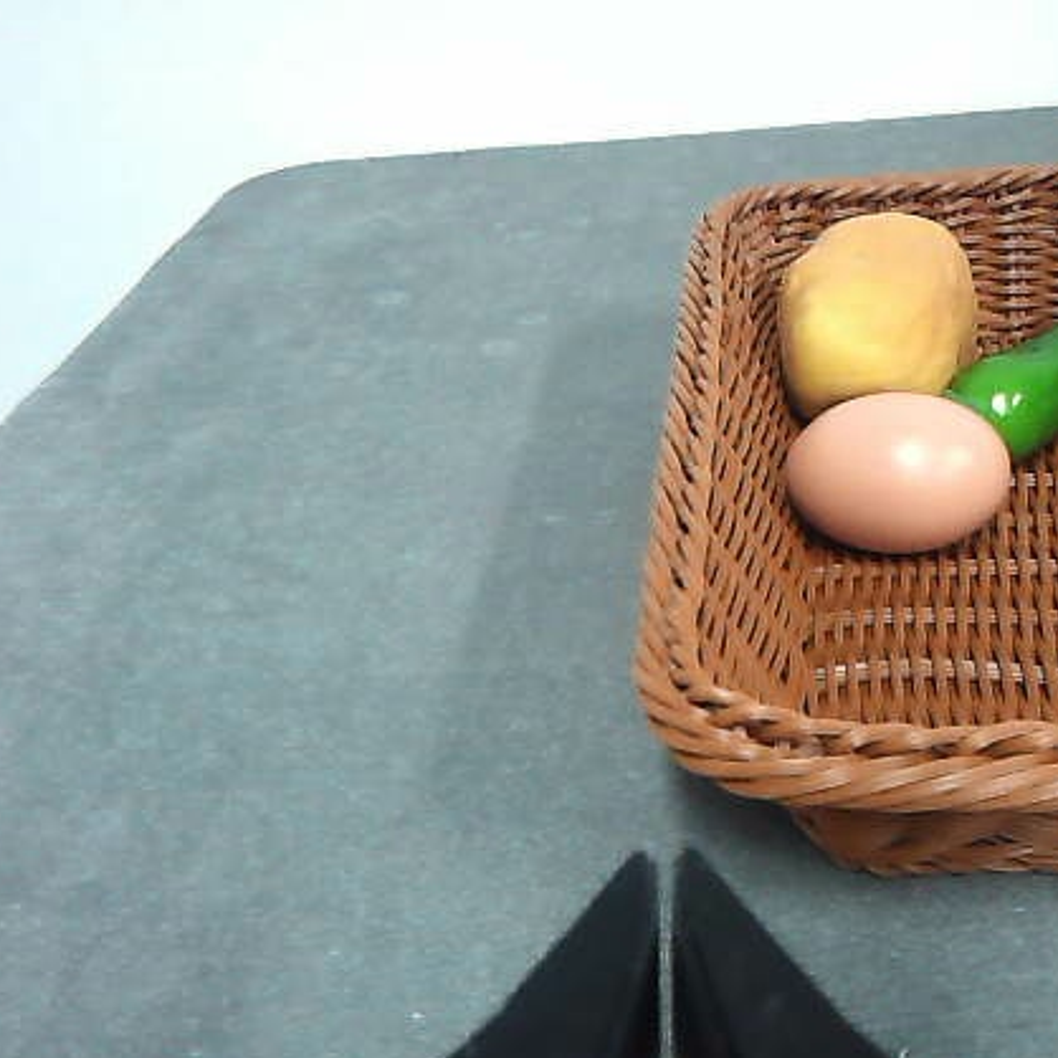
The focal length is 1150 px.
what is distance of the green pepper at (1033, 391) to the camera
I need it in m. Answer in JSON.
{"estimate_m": 0.337}

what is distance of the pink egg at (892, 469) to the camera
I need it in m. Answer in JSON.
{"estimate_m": 0.298}

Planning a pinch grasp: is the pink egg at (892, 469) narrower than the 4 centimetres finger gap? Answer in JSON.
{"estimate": false}

